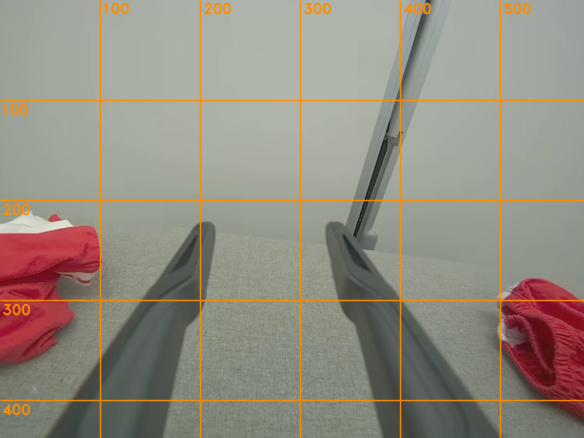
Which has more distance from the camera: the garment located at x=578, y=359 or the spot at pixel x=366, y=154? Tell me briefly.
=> The spot at pixel x=366, y=154.
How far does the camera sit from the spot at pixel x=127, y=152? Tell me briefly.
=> It's 636 mm away.
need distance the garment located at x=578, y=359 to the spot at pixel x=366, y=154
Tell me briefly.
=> The distance is about 537 mm.
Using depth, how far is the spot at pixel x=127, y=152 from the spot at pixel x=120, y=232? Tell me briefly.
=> They're about 340 mm apart.
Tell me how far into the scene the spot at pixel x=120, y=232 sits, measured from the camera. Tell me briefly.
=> I'd estimate 374 mm.
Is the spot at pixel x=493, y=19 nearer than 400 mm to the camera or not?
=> no
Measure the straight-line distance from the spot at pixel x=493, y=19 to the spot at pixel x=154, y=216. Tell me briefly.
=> approx 863 mm
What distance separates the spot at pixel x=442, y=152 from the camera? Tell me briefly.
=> The depth is 727 mm.
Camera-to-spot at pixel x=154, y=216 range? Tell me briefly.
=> 706 mm.
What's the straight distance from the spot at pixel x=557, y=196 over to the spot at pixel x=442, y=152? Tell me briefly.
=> Roughly 371 mm.
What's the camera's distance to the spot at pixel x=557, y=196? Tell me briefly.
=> 803 mm.
